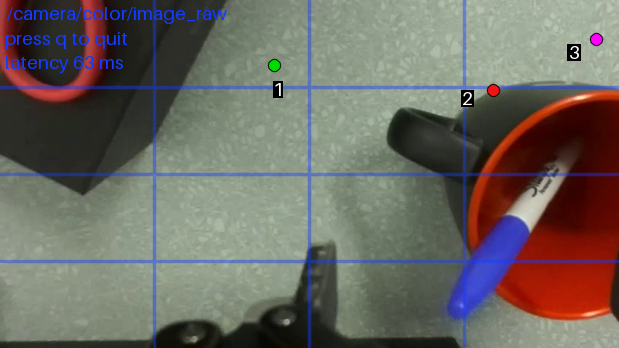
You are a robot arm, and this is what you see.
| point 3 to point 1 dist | 6.1 in |
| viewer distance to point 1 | 9.9 in |
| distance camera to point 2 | 9.9 in |
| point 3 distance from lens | 9.6 in |
